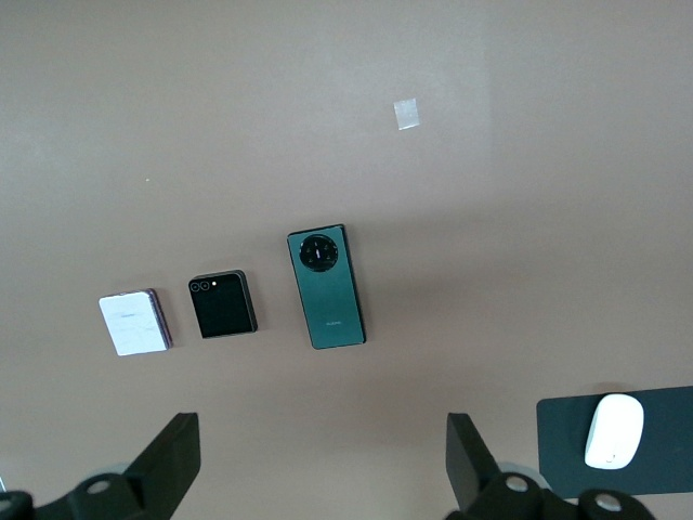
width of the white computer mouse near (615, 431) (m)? 0.063
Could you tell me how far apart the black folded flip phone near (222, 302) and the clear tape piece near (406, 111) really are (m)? 0.324
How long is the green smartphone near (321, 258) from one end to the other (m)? 0.156
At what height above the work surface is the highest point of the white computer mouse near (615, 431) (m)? 0.020
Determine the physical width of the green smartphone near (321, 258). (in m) 0.071
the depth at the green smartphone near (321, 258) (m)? 0.510
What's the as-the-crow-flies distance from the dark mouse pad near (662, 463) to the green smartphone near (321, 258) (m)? 0.533
